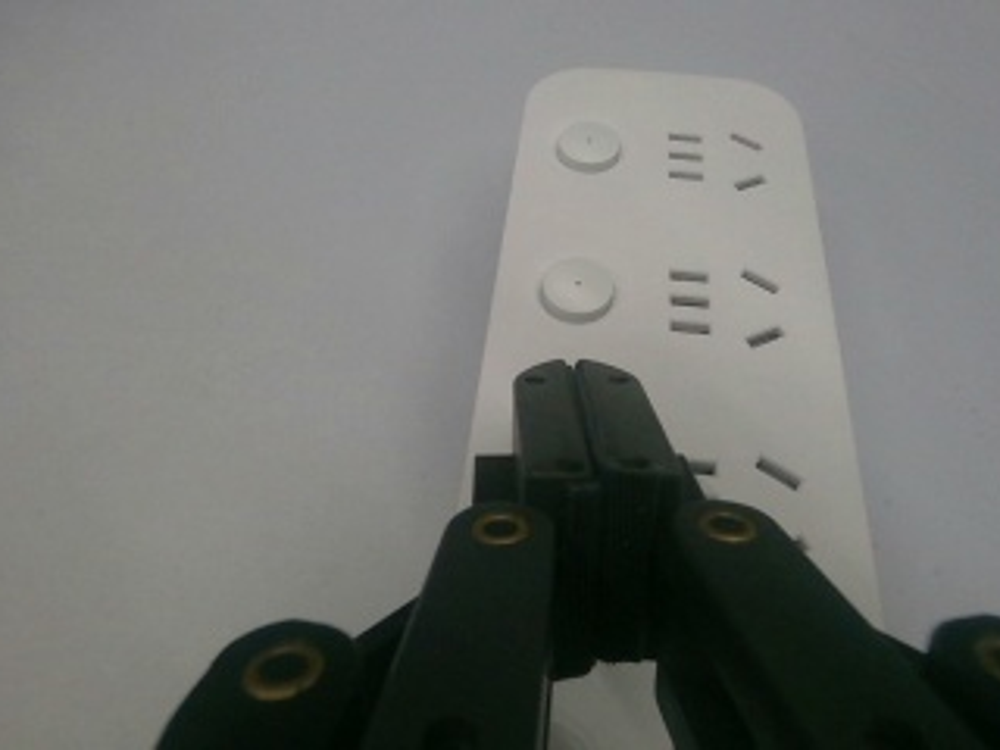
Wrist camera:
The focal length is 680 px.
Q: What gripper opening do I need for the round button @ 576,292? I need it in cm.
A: 1.4 centimetres wide.
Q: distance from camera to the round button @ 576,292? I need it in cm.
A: 13.2 centimetres or so.
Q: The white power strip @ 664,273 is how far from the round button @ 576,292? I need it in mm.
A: Around 19 millimetres, point to point.
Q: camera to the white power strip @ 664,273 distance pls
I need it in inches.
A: Maybe 5.4 inches.
